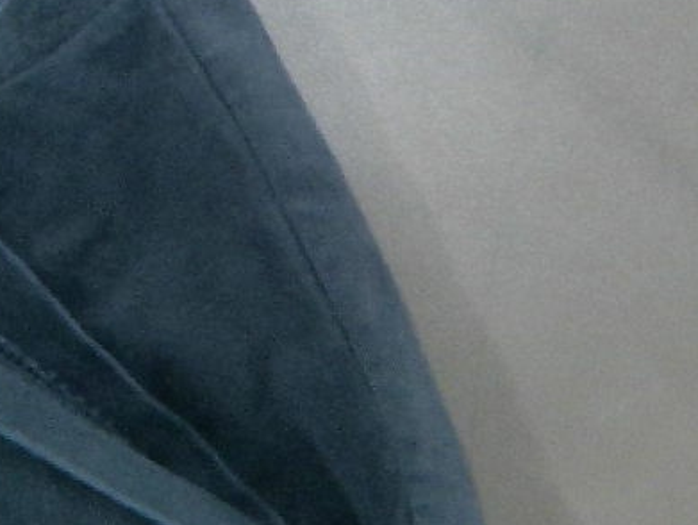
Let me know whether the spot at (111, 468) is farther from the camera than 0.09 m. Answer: Yes
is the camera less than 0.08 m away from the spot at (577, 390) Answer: No
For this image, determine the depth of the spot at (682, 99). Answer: About 0.16 m.
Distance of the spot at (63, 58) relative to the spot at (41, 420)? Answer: Roughly 0.07 m in a straight line.
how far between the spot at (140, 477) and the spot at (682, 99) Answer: Close to 0.13 m.
